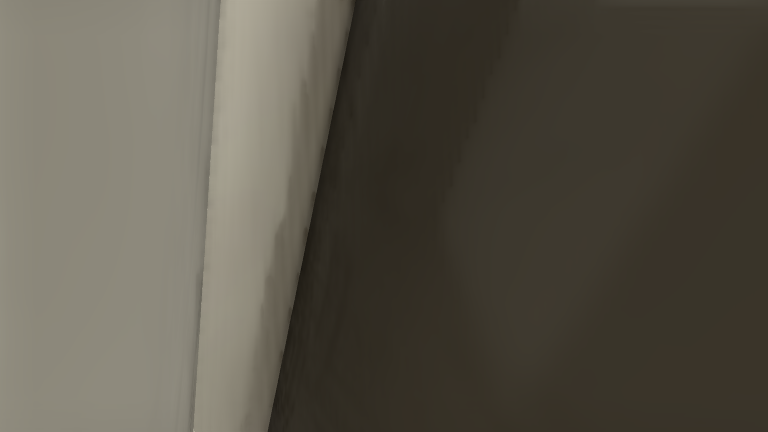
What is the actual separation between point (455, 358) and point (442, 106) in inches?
7.51

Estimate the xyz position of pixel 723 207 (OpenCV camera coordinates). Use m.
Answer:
(0.119, -0.003, 0.095)

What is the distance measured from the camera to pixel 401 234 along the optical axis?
255 mm

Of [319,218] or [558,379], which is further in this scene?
[319,218]

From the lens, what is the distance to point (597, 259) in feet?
0.409

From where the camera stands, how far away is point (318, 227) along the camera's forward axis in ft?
1.503

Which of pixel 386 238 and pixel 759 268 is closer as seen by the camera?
pixel 759 268

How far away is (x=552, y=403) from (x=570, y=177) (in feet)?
0.375

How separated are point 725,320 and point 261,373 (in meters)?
0.713

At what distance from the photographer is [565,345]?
134 millimetres

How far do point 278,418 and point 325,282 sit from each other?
1.407 feet

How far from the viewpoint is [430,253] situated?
0.220 m

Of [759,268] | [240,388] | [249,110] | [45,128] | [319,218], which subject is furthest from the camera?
[240,388]

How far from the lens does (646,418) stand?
10.8 centimetres

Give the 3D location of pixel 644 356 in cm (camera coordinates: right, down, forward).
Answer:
(10.5, 5.7, 10.9)

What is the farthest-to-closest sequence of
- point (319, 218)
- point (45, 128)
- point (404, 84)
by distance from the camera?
point (319, 218), point (404, 84), point (45, 128)

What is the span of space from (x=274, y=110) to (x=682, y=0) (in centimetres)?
40.5

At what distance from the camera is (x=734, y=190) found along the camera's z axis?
0.093 metres

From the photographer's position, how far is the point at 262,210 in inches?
17.66

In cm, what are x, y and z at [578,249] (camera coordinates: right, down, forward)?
(9.4, 1.6, 13.1)

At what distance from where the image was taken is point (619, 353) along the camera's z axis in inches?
4.57

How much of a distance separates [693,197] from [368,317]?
265 mm
